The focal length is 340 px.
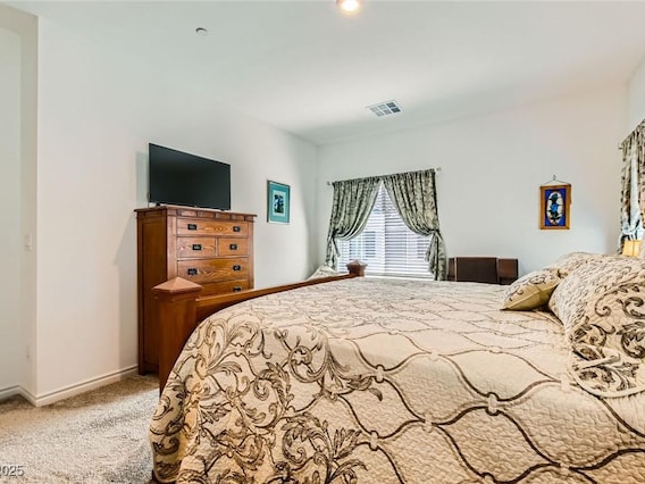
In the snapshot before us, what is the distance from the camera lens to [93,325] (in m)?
2.58

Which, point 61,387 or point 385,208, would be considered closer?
point 61,387

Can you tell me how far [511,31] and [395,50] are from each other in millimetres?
820

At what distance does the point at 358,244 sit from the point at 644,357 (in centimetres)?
418

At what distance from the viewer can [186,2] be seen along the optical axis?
219 centimetres

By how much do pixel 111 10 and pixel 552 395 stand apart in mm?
3083

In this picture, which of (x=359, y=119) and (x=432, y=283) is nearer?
(x=432, y=283)

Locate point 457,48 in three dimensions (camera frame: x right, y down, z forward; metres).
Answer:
(1.05, -1.51, 2.66)

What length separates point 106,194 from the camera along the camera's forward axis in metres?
2.69

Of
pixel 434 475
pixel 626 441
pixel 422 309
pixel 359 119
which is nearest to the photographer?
pixel 626 441

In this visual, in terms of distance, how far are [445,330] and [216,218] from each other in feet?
7.91

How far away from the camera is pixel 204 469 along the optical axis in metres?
1.16

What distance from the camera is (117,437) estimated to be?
1.83 metres

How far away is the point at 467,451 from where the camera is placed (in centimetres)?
80

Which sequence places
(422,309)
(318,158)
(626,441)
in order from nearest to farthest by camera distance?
(626,441) → (422,309) → (318,158)

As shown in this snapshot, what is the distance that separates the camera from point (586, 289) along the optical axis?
107 cm

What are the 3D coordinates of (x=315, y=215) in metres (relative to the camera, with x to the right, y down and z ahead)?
(-0.12, -0.41, 5.20)

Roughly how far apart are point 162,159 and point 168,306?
2.02 m

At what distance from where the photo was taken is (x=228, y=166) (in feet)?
11.9

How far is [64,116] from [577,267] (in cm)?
329

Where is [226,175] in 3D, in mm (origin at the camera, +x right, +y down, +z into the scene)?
(-1025, -707, 3616)

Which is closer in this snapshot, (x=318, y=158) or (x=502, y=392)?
(x=502, y=392)

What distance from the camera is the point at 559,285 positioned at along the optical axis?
1.39 m
